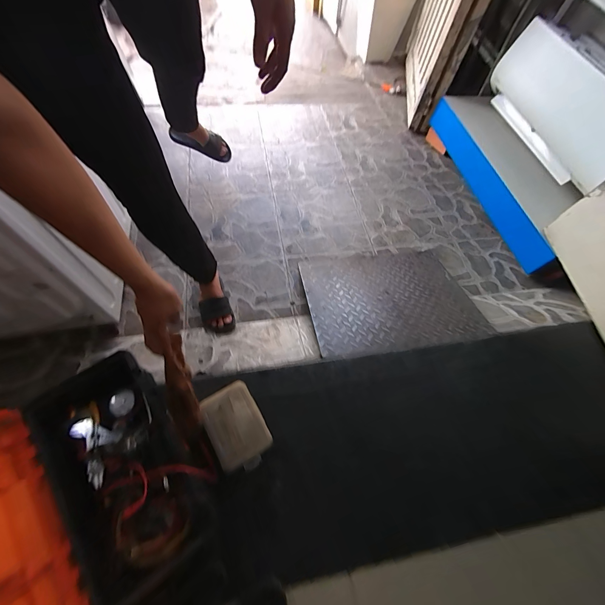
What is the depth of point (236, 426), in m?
0.701
